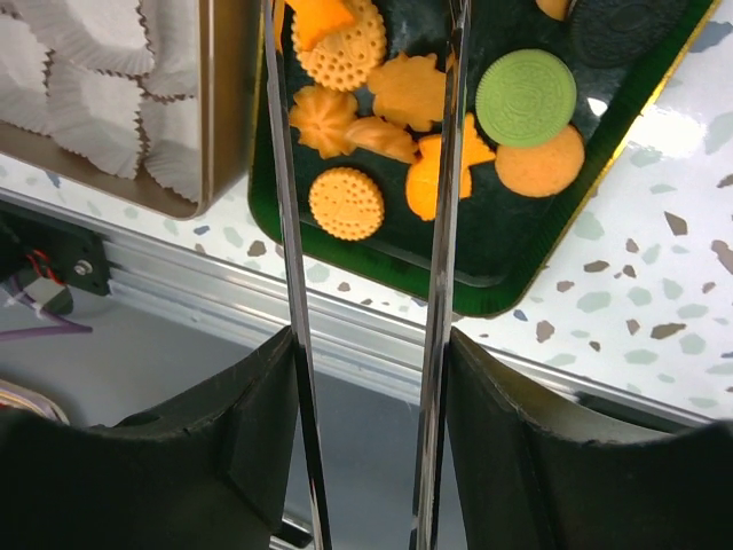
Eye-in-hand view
- What translation vector, in inches, points from the camera to the green round? Axes: x forward, y right, z up.
= (8.2, 2.8, 3.5)
